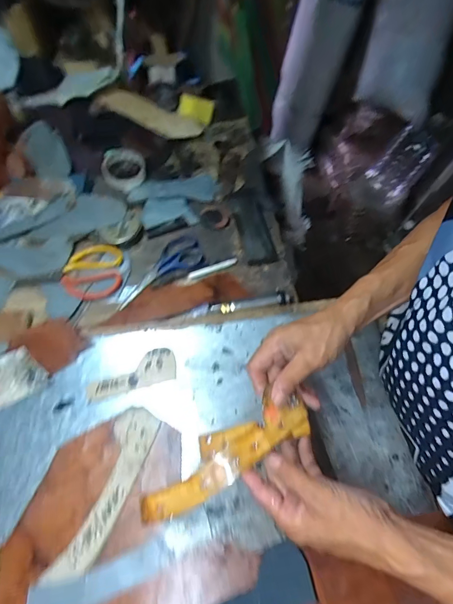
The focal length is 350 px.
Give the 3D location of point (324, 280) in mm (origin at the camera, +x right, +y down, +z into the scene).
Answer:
(480, -107, 1712)

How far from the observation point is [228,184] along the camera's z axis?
73.6cm

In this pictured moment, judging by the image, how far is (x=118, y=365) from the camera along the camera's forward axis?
49.8 cm

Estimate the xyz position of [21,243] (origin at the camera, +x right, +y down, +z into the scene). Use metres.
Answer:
(-0.372, -0.107, 0.637)

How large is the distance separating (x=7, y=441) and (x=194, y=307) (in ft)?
1.014

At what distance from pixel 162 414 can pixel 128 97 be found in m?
0.727

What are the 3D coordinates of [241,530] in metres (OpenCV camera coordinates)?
(0.017, 0.257, 0.395)

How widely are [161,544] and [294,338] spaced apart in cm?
27.2

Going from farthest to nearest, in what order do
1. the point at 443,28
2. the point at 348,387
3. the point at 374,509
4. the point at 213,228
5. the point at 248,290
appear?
the point at 443,28 → the point at 213,228 → the point at 248,290 → the point at 348,387 → the point at 374,509

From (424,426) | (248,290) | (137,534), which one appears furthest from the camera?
(248,290)

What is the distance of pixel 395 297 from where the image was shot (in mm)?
403

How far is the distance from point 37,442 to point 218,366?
0.254m

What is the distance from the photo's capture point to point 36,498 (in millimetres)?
416

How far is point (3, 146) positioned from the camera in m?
0.785

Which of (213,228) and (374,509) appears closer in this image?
(374,509)

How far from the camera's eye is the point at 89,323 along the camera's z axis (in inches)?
22.08

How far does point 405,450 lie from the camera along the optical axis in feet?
1.366

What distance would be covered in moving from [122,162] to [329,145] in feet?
4.999

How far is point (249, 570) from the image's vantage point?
37.5 cm

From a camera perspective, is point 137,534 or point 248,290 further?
point 248,290

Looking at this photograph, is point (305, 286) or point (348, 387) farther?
point (305, 286)

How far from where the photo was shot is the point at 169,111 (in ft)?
2.850

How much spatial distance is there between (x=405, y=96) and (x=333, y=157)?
37.7cm
